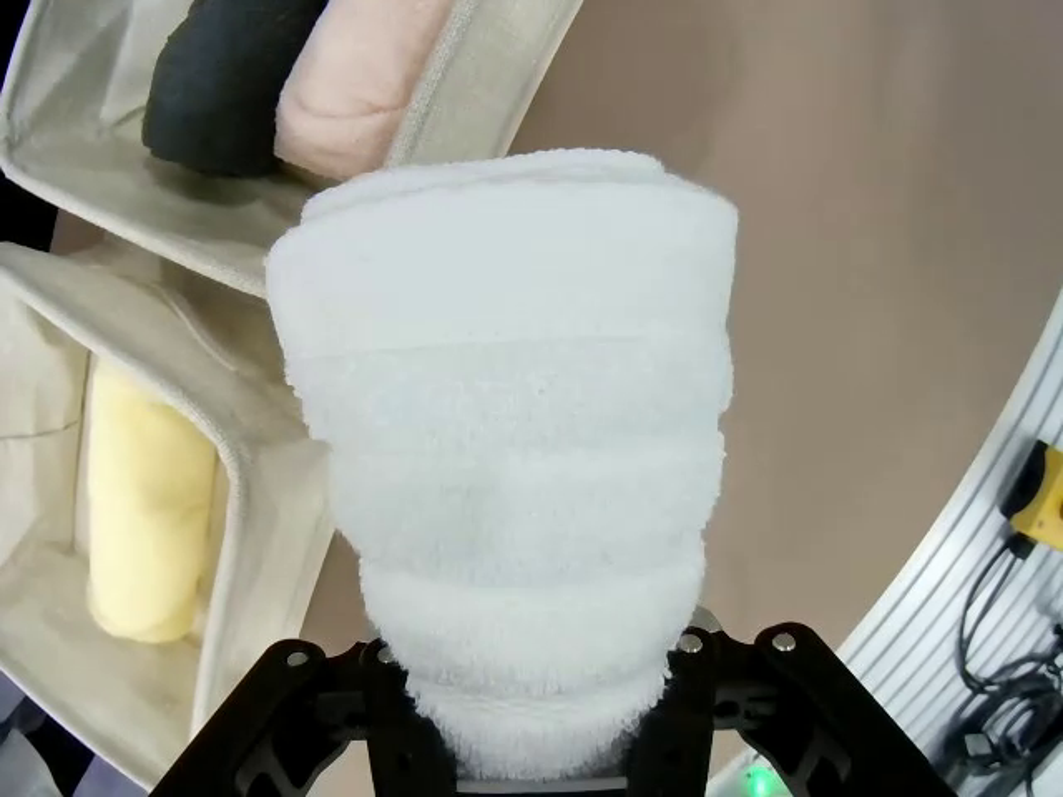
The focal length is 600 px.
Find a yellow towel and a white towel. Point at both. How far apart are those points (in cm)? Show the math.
Yellow towel: pixel (146, 515), depth ≈ 28.3 cm
White towel: pixel (515, 464), depth ≈ 7.9 cm
Gap across the image ≈ 21.6 cm
Depth gap = 28.3 - 7.9 = 20.4 cm
Total distance = √(gap across the image² + depth gap²) = √(21.6² + 20.4²) = 29.7 cm
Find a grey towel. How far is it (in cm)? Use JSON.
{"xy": [223, 83], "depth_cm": 20.4}
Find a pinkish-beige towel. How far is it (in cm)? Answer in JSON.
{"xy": [357, 92], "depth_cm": 19.8}
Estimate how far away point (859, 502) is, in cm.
30.2
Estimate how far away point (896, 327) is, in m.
0.274
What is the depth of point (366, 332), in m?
0.078
